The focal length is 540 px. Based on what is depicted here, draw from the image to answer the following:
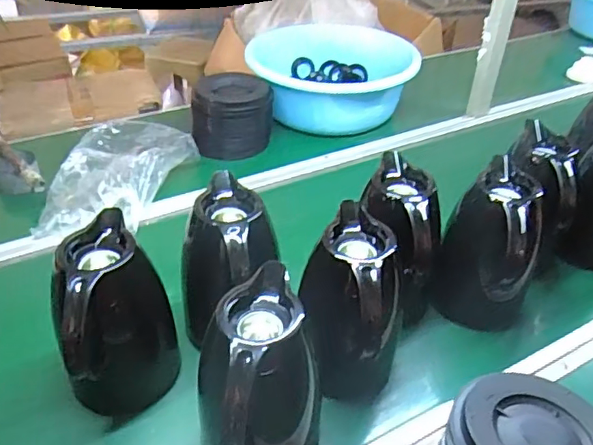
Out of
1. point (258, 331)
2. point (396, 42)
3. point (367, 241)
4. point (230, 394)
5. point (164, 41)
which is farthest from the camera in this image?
point (164, 41)

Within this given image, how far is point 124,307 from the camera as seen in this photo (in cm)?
58.3

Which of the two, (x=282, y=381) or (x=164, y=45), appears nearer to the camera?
(x=282, y=381)

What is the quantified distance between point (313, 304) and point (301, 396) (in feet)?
0.392

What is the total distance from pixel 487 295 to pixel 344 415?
0.271 metres

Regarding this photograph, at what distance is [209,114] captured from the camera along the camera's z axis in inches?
41.77

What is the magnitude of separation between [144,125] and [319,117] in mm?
351

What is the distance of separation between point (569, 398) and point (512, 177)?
1.190 feet

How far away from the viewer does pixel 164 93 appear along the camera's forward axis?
2829mm

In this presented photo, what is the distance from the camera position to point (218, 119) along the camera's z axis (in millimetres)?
1069

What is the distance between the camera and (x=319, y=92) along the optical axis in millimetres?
1099

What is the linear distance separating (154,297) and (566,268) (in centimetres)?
63.2

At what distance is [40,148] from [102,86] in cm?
36.9

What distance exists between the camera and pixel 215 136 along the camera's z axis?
1086 mm

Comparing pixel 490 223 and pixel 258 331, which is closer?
pixel 258 331

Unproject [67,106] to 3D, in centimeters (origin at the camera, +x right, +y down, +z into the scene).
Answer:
(-62.7, -31.8, 149.0)

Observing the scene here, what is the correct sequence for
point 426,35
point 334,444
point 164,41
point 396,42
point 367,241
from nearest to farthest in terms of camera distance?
point 367,241, point 334,444, point 396,42, point 426,35, point 164,41

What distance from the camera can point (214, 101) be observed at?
3.454 feet

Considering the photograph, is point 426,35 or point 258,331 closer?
point 258,331

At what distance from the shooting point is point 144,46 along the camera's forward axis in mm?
2664

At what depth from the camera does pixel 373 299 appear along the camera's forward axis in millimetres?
533

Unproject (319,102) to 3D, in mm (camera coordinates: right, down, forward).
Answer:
(47, -245, 1110)

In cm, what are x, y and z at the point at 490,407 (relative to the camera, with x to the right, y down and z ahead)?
(14.1, 13.5, 39.6)
